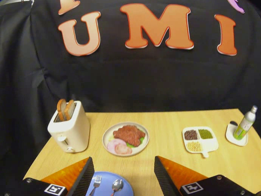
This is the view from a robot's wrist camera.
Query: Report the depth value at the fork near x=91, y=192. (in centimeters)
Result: About 26.9 cm
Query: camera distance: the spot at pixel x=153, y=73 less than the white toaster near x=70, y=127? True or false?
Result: False
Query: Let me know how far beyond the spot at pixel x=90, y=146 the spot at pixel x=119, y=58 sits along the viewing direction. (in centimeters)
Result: About 16.5 cm
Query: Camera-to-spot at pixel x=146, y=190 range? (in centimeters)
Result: About 28.5 cm
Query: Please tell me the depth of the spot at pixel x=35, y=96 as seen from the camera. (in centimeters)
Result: About 72.4 cm
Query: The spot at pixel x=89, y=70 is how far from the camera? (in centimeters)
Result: About 73.7 cm
